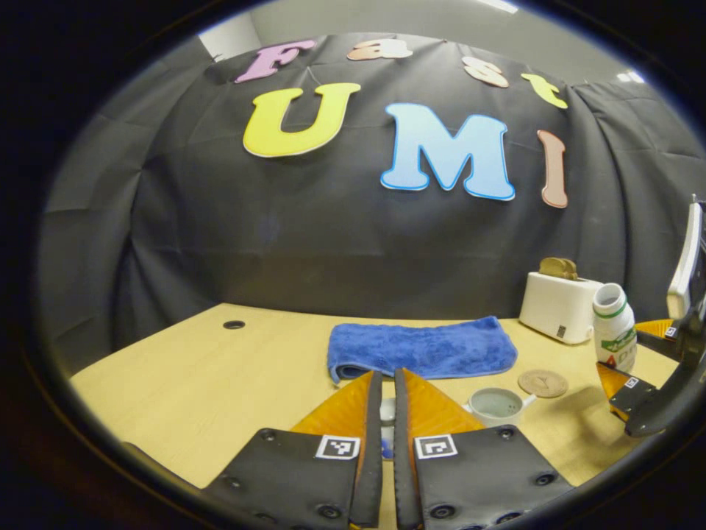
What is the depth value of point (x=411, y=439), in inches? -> Estimated at 2.4 inches.
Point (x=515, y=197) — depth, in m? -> Estimated at 0.570 meters.
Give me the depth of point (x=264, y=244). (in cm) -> 66.1 centimeters.
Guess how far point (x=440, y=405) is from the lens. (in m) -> I'd estimate 0.086 meters.
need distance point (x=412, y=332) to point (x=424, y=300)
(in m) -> Around 0.177 meters.
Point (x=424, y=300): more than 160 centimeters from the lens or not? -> No.
